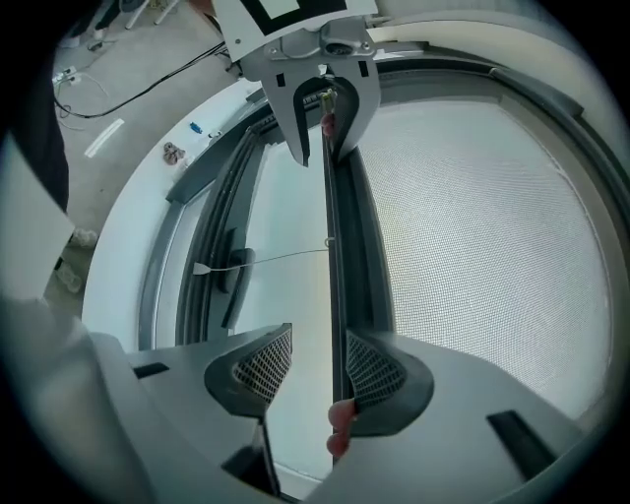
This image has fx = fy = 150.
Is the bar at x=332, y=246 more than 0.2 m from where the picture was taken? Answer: No
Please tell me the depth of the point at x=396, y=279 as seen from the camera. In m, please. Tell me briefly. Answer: Looking through the camera, the point at x=396, y=279 is about 0.183 m away.
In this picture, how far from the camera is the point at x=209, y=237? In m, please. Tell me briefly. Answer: The point at x=209, y=237 has a depth from the camera of 0.229 m.
